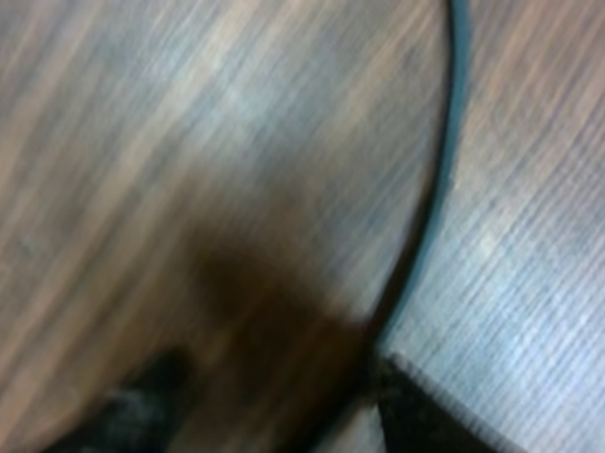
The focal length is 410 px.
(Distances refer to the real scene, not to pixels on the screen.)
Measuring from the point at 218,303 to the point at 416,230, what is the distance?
0.049m

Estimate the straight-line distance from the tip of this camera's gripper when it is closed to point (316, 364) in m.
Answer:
0.010

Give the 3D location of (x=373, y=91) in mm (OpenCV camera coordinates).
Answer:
(15, -30, 90)

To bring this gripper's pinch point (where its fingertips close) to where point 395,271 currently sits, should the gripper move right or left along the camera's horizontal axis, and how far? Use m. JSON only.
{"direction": "right", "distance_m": 0.027}

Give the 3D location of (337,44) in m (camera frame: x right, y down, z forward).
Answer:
(0.007, -0.039, 0.089)

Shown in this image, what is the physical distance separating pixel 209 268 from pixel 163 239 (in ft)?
0.041

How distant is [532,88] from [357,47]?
0.131 ft

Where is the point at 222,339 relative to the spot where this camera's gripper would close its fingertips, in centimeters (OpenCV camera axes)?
(-1.3, -0.7, 0.1)

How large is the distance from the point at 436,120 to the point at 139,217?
0.070 meters

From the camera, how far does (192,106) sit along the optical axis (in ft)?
0.290

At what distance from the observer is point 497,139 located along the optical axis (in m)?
0.093

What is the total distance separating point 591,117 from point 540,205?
2.2 cm

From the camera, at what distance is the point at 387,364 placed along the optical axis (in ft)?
0.279

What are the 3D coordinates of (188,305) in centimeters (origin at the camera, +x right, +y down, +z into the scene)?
(-2.7, 1.8, 9.4)

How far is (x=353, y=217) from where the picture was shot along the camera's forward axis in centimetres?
9.4

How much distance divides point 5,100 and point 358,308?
9.2 centimetres

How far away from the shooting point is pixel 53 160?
88 millimetres

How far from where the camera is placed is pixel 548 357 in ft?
0.331

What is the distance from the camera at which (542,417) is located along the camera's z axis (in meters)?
0.103

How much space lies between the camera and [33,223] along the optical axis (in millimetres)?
90

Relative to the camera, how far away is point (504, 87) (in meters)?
0.092
